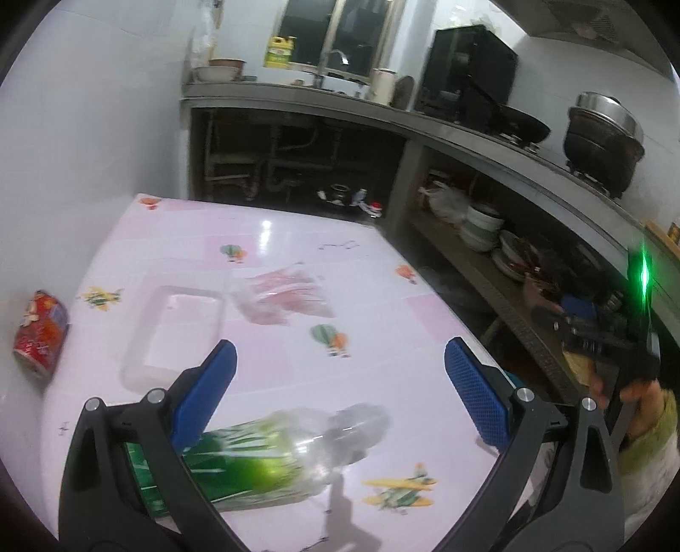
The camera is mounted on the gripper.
[request] Is the bottle at <264, 463> more than 180 mm from where the picture was taken?
[reply] no
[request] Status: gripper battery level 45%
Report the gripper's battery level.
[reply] The gripper's battery level is 45%.
[request] Is the surface at <265, 354> set back farther from the camera than the point at <276, 238>?
[reply] no
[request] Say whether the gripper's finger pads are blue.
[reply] Yes, they're blue.
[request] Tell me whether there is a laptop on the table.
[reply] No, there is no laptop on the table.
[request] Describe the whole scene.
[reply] This is a kitchen with a light pink table covered in a pattern of balloons and planes, holding a clear plastic tray, a clear plastic bag, a green-labelled bottle and a red can. Behind it, a counter runs along the walls with a sink tap, a wok and a large pot, and dishes are stored on a shelf below. Two blue-padded gripper fingers are in the foreground, and a person's hand holds a dark device with a green light at the right.
[request] I want the depth gap: how far behind the surface at <174, 217> is the surface at <228, 158>?
[reply] Estimated 909 mm.
